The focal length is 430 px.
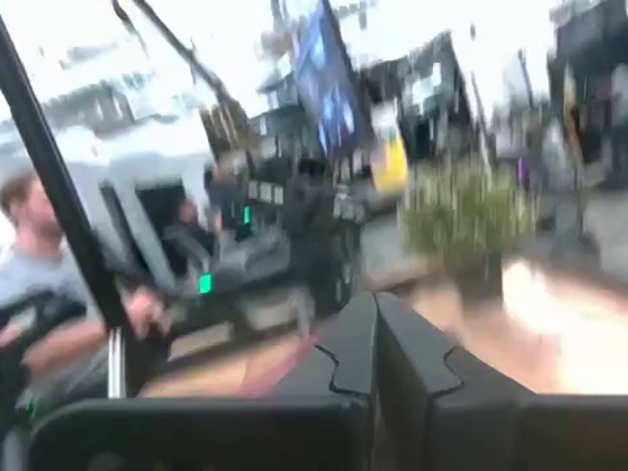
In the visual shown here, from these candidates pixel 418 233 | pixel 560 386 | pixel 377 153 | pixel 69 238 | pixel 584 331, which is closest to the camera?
pixel 560 386

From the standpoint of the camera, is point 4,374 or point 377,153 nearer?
point 4,374

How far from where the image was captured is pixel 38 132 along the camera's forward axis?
27.48 inches

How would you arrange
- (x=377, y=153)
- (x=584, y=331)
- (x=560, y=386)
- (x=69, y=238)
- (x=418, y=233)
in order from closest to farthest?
(x=560, y=386) < (x=584, y=331) < (x=418, y=233) < (x=69, y=238) < (x=377, y=153)

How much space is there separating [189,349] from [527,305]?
57.6cm

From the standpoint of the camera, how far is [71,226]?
716 mm

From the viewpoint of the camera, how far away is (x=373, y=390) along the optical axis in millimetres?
60

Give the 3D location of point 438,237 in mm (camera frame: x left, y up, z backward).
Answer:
(-170, -3, -564)

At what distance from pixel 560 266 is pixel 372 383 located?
2.290ft

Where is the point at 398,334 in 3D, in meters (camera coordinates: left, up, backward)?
(-0.016, -0.019, -0.080)

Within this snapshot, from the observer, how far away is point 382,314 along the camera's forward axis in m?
0.088

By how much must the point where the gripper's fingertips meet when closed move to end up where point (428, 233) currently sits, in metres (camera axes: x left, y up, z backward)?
(-0.142, 0.022, -0.466)

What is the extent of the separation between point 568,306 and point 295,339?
1.417 feet

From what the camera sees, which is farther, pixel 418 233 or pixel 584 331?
pixel 418 233

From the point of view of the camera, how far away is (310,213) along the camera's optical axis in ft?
1.998

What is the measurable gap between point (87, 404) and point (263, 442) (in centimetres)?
1.5

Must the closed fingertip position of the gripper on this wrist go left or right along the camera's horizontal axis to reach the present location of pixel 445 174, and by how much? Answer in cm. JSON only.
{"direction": "right", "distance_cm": 17.1}

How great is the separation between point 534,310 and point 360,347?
0.579 metres

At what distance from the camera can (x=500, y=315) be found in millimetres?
579

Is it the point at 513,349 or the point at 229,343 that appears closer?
the point at 513,349

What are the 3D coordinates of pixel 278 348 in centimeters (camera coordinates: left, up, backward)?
(6.1, -19.5, -72.9)

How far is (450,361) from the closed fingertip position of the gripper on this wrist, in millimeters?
42

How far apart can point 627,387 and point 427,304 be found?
1.152ft

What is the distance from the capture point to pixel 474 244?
0.545 metres

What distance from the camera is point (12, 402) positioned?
0.766 metres

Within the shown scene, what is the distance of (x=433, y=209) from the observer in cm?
57.1

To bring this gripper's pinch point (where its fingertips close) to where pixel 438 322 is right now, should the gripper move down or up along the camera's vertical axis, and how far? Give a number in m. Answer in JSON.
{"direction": "down", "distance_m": 0.112}
